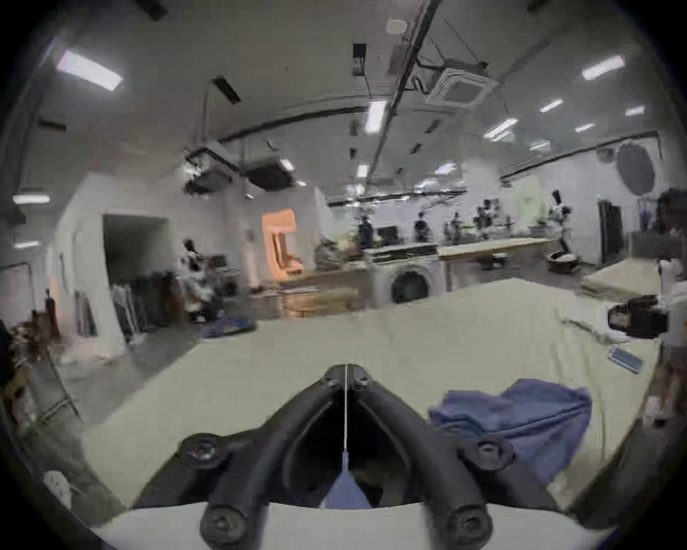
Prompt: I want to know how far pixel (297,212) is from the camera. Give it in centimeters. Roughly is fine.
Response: 631

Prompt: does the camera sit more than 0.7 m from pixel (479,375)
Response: Nope

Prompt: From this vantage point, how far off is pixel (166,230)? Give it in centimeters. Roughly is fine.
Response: 362

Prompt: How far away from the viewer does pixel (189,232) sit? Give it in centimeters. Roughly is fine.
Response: 427

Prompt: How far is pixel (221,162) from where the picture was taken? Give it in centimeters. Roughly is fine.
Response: 406

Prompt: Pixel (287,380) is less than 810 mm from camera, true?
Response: Yep

